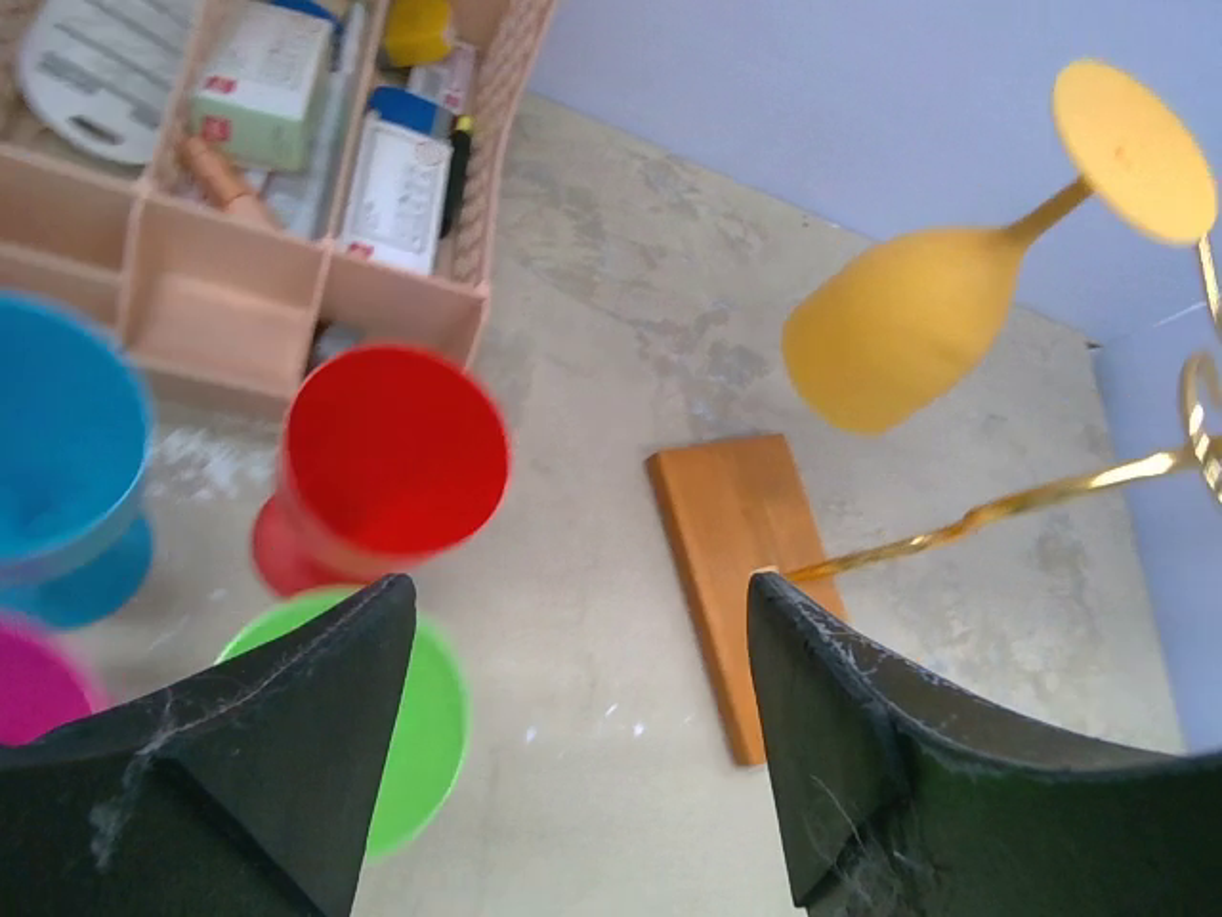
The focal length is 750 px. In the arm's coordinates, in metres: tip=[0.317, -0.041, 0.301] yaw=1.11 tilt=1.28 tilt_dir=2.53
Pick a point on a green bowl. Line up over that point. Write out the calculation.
Green bowl: pixel (430, 734)
Where the gripper would land: (422, 672)
Error right in the picture ≈ 0.007 m
Error up in the picture ≈ -0.019 m
Picture right, in the arm's axes = (cos(yaw), sin(yaw)) = (cos(1.11), sin(1.11)) = (0.445, 0.896)
Picture up, in the arm's axes = (-sin(yaw), cos(yaw)) = (-0.896, 0.445)
Move = error right × picture right + error up × picture up = 0.007 × (0.445, 0.896) + (-0.019) × (-0.896, 0.445) = (0.020, -0.002) m
New position = tip + move = (0.317, -0.041) + (0.020, -0.002) = (0.337, -0.043) m
Distance to move = √(0.020² + (-0.002)²) = 0.02010 m
Lined up to begin with (within 0.02 m)? 0.02010 ≥ 0.02, so no
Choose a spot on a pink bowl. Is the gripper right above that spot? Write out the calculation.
Pink bowl: pixel (48, 692)
Where the gripper would land: (422, 672)
Error right in the picture ≈ -0.104 m
Error up in the picture ≈ -0.010 m
Picture right, in the arm's axes = (cos(yaw), sin(yaw)) = (cos(1.11), sin(1.11)) = (0.445, 0.896)
Picture up, in the arm's axes = (-sin(yaw), cos(yaw)) = (-0.896, 0.445)
Move = error right × picture right + error up × picture up = -0.104 × (0.445, 0.896) + (-0.010) × (-0.896, 0.445) = (-0.037, -0.098) m
New position = tip + move = (0.317, -0.041) + (-0.037, -0.098) = (0.280, -0.139) m
Distance to move = √((-0.037)² + (-0.098)²) = 0.105 m
Lined up (within 0.02 m)? 0.105 ≥ 0.02, so no
